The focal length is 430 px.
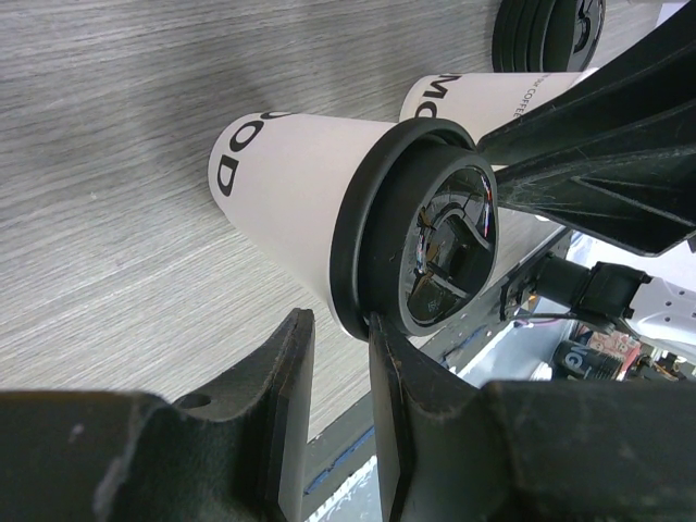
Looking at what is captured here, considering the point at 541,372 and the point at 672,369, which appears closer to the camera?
the point at 541,372

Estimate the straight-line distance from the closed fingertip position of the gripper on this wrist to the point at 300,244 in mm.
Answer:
29

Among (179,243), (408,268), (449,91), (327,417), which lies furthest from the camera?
(327,417)

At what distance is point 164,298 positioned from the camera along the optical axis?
0.735 ft

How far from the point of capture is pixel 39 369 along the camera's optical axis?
193mm

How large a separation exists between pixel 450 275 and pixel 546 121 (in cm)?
7.7

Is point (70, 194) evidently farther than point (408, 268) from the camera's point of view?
Yes

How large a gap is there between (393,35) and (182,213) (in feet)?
0.557

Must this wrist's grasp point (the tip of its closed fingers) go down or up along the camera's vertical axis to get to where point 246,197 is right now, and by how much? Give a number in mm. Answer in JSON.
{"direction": "up", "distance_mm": 46}

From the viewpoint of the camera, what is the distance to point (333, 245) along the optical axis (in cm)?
13.7

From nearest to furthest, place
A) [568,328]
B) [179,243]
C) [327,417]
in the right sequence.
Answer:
[179,243], [327,417], [568,328]

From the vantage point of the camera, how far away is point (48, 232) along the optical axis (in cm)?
17.4

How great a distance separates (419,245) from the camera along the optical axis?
0.474 feet

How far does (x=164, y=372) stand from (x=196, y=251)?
0.243 feet

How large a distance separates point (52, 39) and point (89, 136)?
0.035 meters

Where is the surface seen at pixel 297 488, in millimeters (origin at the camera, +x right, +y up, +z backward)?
(-13, -55, -103)

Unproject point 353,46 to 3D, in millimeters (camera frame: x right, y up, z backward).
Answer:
(3, 126, -247)

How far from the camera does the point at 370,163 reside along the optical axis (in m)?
0.137

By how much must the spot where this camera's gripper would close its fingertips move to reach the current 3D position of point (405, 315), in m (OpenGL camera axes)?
(0.022, 0.001, 0.005)

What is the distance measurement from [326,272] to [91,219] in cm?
11.5

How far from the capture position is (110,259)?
19.6 centimetres

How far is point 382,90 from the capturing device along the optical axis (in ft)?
0.908

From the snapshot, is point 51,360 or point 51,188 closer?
point 51,188

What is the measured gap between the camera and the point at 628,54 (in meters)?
0.160

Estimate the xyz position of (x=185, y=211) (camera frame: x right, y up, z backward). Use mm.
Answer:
(-82, 26, -213)

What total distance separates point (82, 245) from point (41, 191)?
2.8 centimetres

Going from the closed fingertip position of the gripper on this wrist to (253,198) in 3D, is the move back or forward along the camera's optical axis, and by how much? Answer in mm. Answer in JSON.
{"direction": "forward", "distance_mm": 28}
